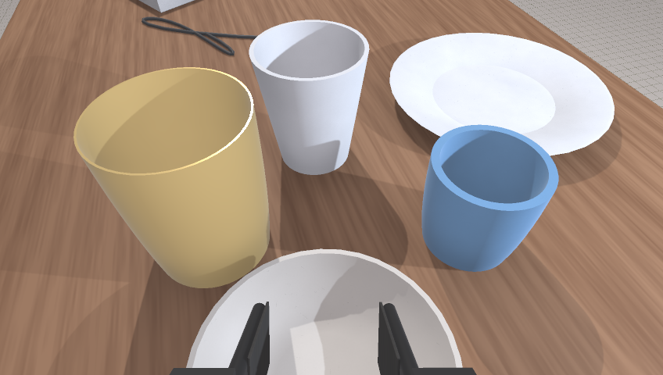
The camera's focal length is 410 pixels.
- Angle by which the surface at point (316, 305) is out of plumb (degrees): 58
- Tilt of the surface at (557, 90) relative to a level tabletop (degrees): 22
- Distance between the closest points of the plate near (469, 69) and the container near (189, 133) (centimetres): 14
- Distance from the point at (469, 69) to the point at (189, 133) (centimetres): 29
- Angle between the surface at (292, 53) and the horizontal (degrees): 82
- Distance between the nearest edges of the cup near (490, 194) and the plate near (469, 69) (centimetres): 4
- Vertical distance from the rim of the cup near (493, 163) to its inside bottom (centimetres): 6
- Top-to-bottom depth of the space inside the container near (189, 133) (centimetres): 10
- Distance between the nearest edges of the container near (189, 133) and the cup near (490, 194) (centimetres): 10
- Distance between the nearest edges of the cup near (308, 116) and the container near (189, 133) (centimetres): 3
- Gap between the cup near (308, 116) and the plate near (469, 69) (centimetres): 5
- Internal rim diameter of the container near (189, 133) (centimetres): 8
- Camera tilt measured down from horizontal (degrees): 48
